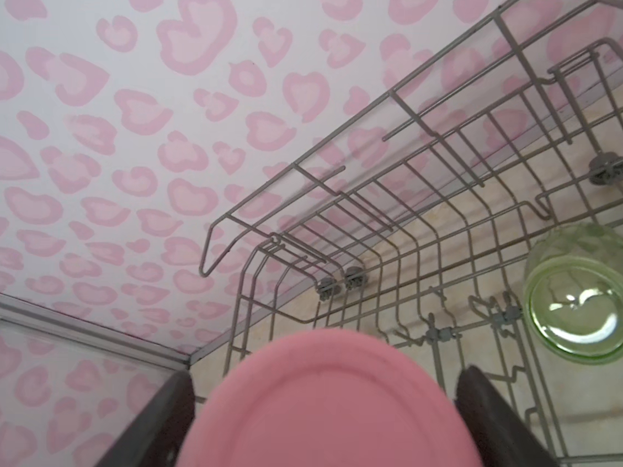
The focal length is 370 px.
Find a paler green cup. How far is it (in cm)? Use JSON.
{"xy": [586, 284], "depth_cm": 23.5}
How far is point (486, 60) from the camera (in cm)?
43.6
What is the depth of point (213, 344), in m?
0.784
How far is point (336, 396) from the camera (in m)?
0.078
